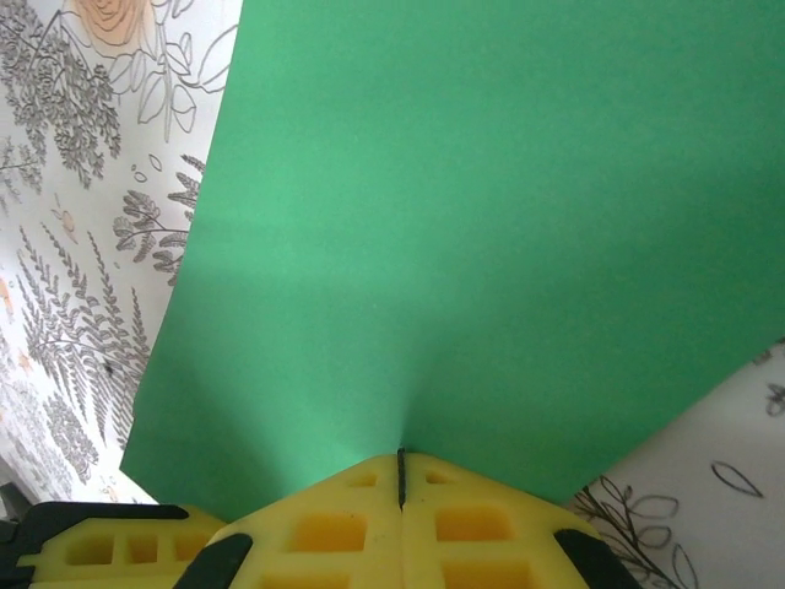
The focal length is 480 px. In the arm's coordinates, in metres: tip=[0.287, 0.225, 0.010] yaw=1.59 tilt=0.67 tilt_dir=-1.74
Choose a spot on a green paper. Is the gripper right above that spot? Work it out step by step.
Green paper: pixel (486, 242)
Where the gripper would land: (407, 472)
Gap right in the image ≈ 0.016 m
Gap up in the image ≈ 0.049 m
Image right, in the arm's axes = (cos(yaw), sin(yaw)) = (cos(1.59), sin(1.59)) = (-0.019, 1.000)
Image up, in the arm's axes = (-sin(yaw), cos(yaw)) = (-1.000, -0.019)
Move = gap right × image right + gap up × image up = 0.016 × (-0.019, 1.000) + 0.049 × (-1.000, -0.019) = (-0.049, 0.015) m
New position = tip + move = (0.287, 0.225) + (-0.049, 0.015) = (0.238, 0.240) m
Length of the move = √((-0.049)² + 0.015²) = 0.051 m
Lined up (within 0.02 m)? 0.051 ≥ 0.02, so no
